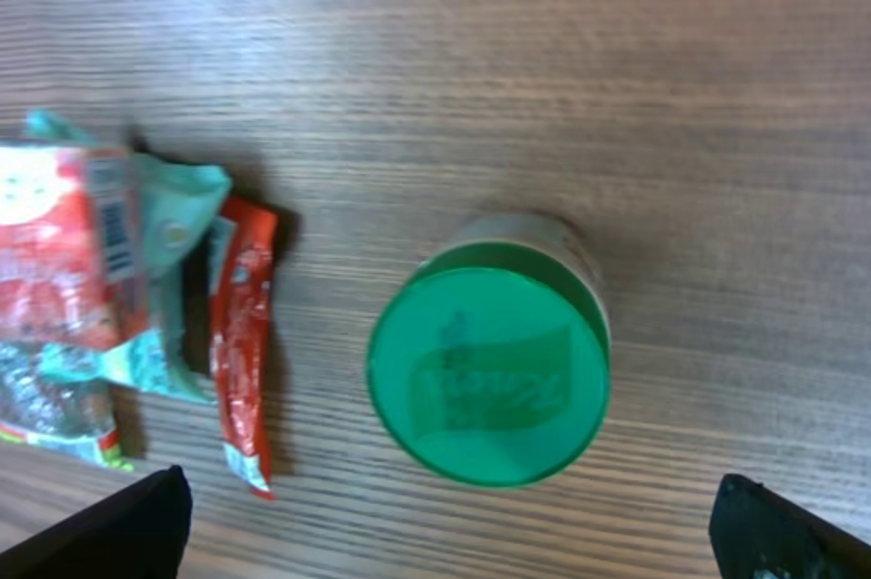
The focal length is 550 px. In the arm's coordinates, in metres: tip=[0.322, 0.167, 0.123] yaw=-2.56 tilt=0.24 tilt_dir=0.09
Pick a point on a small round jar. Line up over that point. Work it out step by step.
Small round jar: pixel (489, 372)
Spot straight below the gripper: (492, 371)
Offset right in the picture: about -0.001 m
Offset up in the picture: about 0.001 m
Picture right, in the arm's axes = (cos(yaw), sin(yaw)) = (cos(-2.56), sin(-2.56)) = (-0.836, -0.549)
Picture up, in the arm's axes = (-sin(yaw), cos(yaw)) = (0.549, -0.836)
Move = offset right * picture right + offset up * picture up = -0.001 * (-0.836, -0.549) + 0.001 * (0.549, -0.836) = (0.001, 0.000) m
Target = tip + move = (0.322, 0.167) + (0.001, 0.000) = (0.323, 0.167) m
Length of the move = sqrt(0.001^2 + 0.000^2) = 0.001 m
Already lined up (within 0.02 m)? 0.001 < 0.02, so yes
